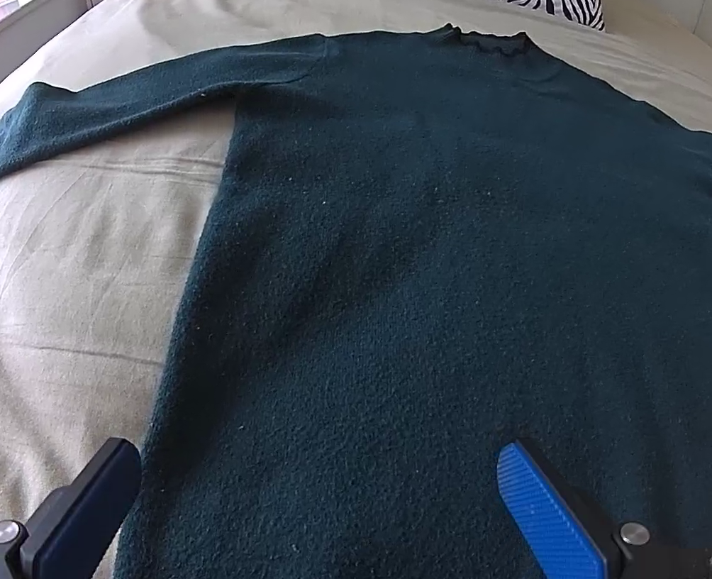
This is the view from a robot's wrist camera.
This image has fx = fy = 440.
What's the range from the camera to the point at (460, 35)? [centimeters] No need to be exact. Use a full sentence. The z-distance from the camera to the point at (460, 35) is 43 centimeters.
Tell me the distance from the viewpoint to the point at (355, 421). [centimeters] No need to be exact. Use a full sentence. From the viewpoint of this photo, the point at (355, 421) is 17 centimeters away.
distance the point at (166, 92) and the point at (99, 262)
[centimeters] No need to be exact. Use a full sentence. The 3D distance between the point at (166, 92) and the point at (99, 262) comes to 18 centimeters.
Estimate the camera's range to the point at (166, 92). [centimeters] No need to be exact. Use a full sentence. The photo places the point at (166, 92) at a depth of 31 centimeters.
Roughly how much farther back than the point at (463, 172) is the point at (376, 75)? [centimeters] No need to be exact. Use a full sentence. Along the optical axis, the point at (376, 75) is offset behind the point at (463, 172) by 8 centimeters.
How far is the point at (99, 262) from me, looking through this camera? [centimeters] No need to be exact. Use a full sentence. Along the camera's viewing axis, the point at (99, 262) is 21 centimeters out.
